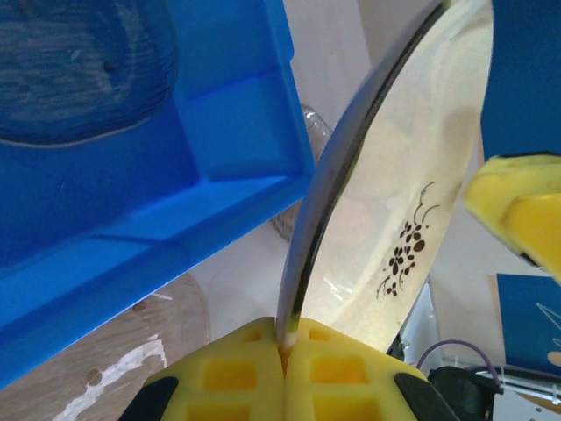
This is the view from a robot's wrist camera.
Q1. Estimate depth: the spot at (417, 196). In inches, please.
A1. 6.6 inches

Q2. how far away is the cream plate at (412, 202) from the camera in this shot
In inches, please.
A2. 6.6 inches

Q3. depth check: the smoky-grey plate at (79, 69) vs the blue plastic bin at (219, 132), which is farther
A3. The blue plastic bin

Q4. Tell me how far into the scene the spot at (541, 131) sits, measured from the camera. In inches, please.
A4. 20.2 inches

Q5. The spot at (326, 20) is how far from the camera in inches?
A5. 16.7 inches

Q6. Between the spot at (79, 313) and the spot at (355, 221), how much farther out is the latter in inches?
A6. 1.4 inches

